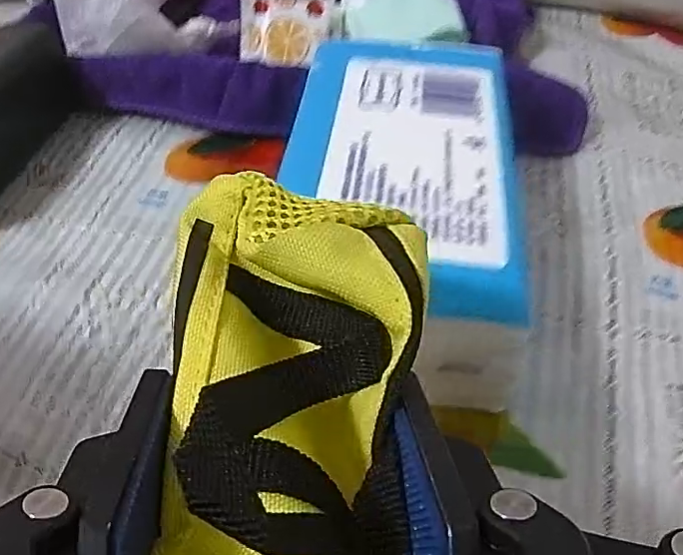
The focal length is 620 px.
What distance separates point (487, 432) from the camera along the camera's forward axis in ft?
0.694

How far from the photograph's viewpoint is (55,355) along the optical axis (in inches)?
9.18

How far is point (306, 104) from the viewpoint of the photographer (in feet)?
0.803

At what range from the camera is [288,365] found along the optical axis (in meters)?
0.107

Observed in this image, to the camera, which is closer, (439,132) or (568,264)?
(439,132)

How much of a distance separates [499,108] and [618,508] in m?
0.161

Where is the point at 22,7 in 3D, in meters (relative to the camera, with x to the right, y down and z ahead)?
(-0.297, -0.252, 0.479)

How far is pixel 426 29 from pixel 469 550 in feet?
0.949

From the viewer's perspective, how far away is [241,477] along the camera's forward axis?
9.3cm

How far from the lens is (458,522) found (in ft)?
0.249

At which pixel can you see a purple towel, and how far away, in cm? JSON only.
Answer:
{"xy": [226, 91], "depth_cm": 31.1}

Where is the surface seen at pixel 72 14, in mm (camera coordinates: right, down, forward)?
(-185, -182, 368)

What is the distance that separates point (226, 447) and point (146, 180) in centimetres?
24.0

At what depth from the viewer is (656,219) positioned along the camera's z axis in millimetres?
279

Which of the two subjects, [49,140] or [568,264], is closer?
[568,264]

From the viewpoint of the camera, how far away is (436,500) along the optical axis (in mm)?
81

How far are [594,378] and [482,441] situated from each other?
2.12 inches

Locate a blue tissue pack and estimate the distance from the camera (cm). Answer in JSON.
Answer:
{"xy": [417, 162], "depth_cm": 21.7}

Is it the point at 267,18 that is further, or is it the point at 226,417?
the point at 267,18
